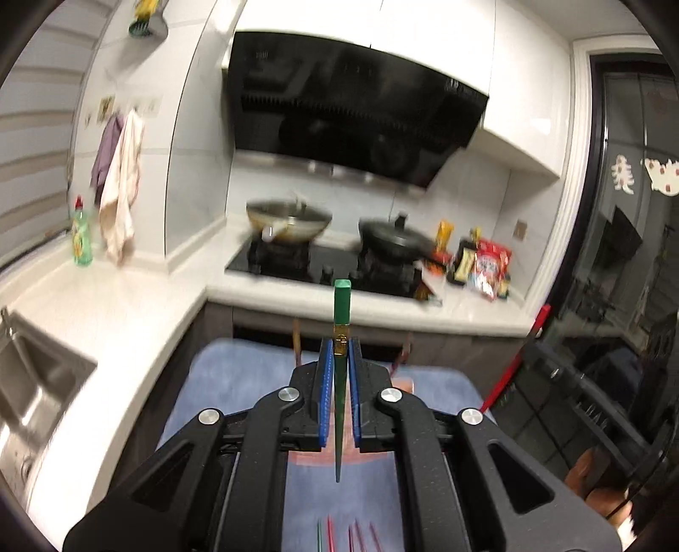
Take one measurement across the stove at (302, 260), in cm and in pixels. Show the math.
Real size ≈ 70.5 cm
Endpoints: (239, 251), (420, 277)
Size in pixels = √((420 − 239)² + (277 − 251)²) = 183 px
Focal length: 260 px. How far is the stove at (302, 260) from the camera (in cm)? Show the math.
Distance = focal length × real size / size in pixels = 260 × 70.5 / 183 = 100.2 cm
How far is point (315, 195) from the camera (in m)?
1.170
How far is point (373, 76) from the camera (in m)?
0.648
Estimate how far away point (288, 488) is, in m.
0.295
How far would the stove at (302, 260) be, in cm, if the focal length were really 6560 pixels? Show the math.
Distance = focal length × real size / size in pixels = 6560 × 70.5 / 183 = 2527.2 cm
